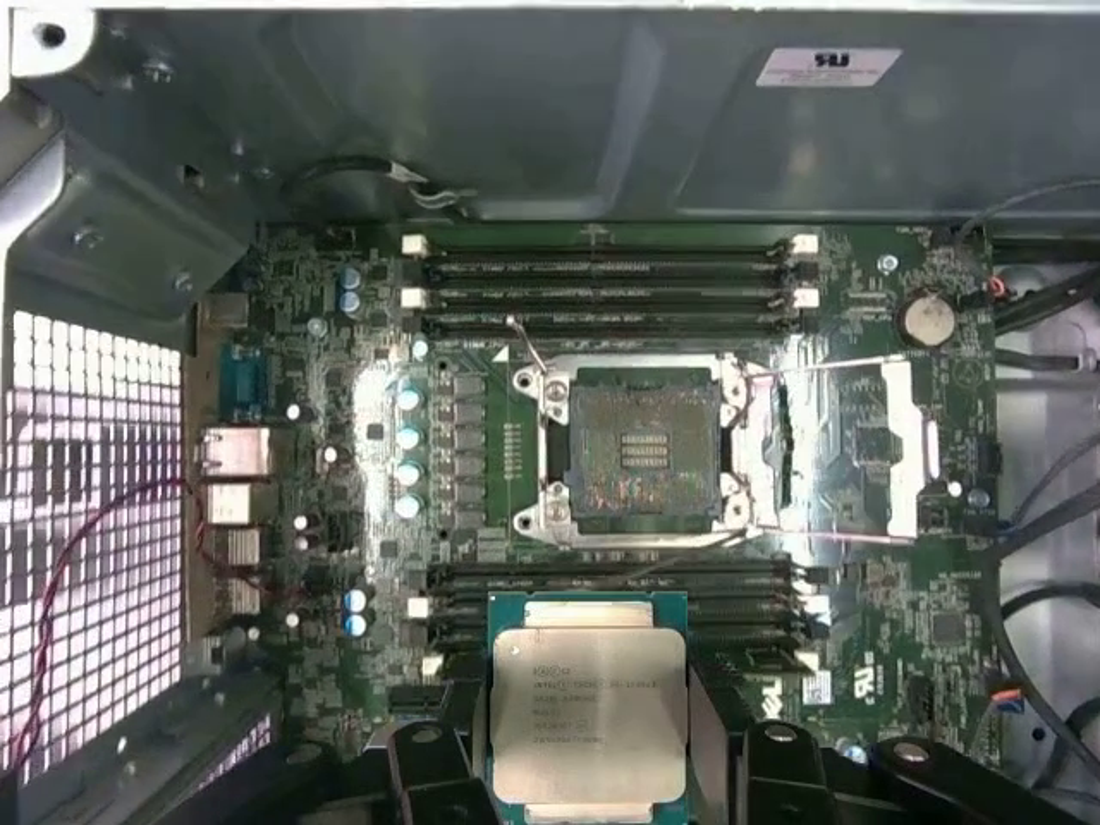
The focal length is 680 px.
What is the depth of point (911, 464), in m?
0.22
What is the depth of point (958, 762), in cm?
9.8
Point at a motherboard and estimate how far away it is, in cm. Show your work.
Pixel: (734, 416)
Edge pixels: (207, 488), (995, 493)
Span in pixels = √((995 - 207)² + (493 - 488)²) = 788 px
True span ≈ 30.3 cm
Distance = focal length × true span / span in pixels = 680 × 30.3 / 788 = 26.1 cm
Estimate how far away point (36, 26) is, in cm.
12.2
